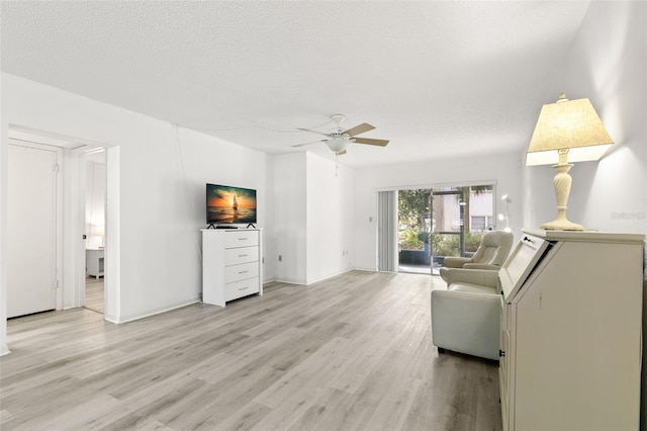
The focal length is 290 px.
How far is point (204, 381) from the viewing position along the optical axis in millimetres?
2162

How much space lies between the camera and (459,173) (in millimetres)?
5965

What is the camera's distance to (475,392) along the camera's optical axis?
2.02 meters

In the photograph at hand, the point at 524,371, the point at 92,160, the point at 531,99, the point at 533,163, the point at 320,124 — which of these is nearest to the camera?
the point at 524,371

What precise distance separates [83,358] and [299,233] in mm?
3506

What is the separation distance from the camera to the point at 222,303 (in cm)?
406

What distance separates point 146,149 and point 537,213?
495cm

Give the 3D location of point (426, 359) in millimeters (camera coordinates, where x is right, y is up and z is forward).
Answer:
(873, -1226, 2508)

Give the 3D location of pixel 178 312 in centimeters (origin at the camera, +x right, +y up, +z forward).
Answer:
(-188, -125, 382)

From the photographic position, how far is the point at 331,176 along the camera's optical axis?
6316 mm

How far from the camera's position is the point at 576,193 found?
2.04m

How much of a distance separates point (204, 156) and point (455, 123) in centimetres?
359

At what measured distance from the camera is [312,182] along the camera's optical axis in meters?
5.68

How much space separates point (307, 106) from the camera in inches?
129

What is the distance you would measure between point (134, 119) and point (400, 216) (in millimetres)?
5529

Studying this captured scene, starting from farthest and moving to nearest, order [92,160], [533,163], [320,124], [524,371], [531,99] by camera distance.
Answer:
[92,160] > [320,124] > [531,99] > [533,163] > [524,371]

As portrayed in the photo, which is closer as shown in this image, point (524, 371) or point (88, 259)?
point (524, 371)

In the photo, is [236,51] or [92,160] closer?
[236,51]

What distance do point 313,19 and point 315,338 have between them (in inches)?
107

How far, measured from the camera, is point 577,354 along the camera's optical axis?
3.90 ft

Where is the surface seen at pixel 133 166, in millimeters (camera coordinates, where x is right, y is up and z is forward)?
(-2299, 595, 3574)

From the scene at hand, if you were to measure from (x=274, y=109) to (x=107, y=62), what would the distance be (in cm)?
155

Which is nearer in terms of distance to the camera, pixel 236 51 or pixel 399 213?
pixel 236 51
